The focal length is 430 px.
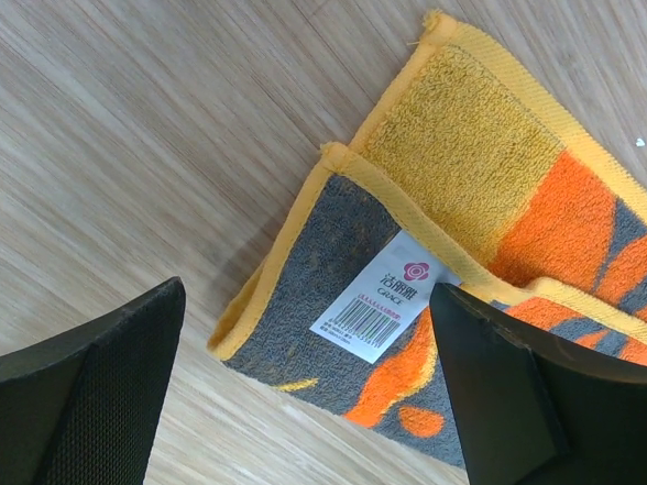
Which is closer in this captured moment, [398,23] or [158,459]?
[398,23]

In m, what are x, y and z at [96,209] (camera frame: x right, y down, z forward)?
(-0.078, -0.011, 0.147)

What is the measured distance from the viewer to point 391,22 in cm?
13.3

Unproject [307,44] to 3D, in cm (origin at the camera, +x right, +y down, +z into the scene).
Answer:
(-0.5, -6.1, 13.3)

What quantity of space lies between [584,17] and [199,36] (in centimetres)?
12.3

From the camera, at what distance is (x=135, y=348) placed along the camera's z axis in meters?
0.107

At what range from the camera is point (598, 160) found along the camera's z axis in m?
0.160

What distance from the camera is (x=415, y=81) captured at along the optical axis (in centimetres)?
14.1

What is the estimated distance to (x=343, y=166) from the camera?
142mm

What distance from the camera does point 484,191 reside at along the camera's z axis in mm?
160

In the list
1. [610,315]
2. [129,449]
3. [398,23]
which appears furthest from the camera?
[610,315]

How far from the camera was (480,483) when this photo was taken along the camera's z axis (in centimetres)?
10.8

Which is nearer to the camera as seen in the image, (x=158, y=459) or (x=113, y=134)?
(x=113, y=134)

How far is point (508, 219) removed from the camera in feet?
0.543

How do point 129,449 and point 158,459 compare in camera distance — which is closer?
point 129,449

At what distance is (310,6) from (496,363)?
11.2 cm

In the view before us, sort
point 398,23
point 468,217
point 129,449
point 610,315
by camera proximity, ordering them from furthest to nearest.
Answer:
1. point 610,315
2. point 468,217
3. point 398,23
4. point 129,449

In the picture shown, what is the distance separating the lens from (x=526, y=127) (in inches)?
5.95

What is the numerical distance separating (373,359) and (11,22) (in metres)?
0.159

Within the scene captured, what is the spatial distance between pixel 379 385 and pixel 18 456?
131mm

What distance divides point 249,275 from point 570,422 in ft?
0.386

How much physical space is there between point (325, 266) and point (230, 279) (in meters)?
0.039

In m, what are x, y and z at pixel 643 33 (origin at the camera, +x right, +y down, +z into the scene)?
(0.107, -0.070, 0.143)
